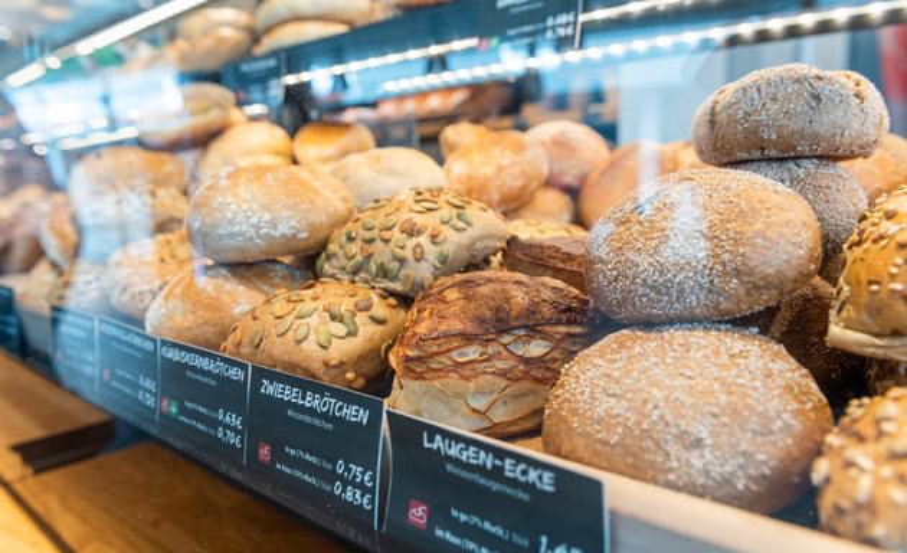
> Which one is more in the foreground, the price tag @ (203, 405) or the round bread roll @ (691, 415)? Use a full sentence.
Of the round bread roll @ (691, 415) and the price tag @ (203, 405), the one nearer the lens is the round bread roll.
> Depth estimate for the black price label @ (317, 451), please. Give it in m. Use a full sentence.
The black price label @ (317, 451) has a depth from the camera of 0.423 metres.
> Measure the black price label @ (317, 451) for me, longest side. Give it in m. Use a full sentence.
In real life, the black price label @ (317, 451) is about 0.090 metres long.
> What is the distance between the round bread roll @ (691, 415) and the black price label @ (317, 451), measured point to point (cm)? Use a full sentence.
The distance of the round bread roll @ (691, 415) from the black price label @ (317, 451) is about 16.1 centimetres.
